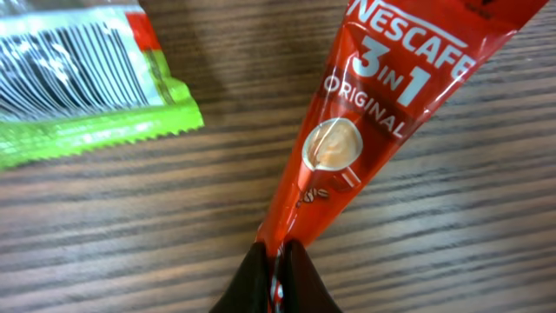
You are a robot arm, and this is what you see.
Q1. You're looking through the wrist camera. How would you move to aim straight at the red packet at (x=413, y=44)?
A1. 3.5 cm right and 6.7 cm up

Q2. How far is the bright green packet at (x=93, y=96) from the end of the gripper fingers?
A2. 7.1 cm

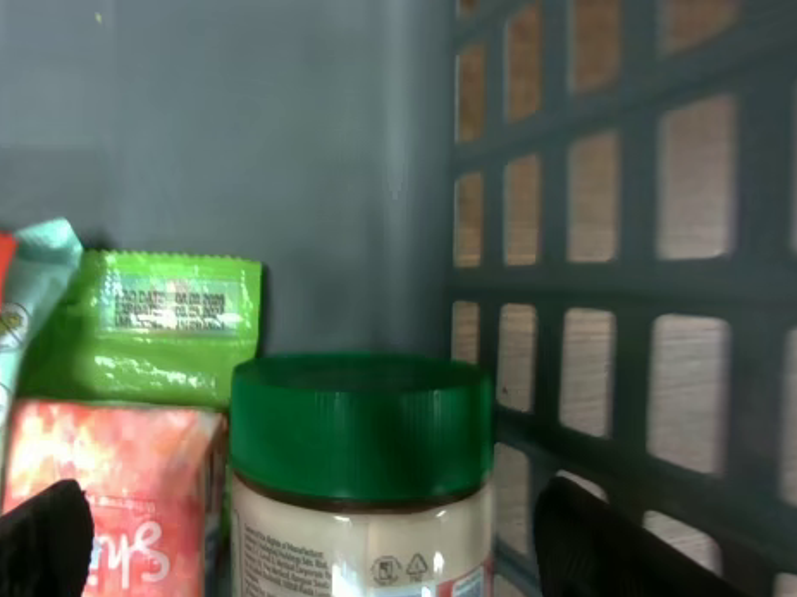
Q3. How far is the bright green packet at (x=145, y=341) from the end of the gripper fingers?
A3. 8.2 cm

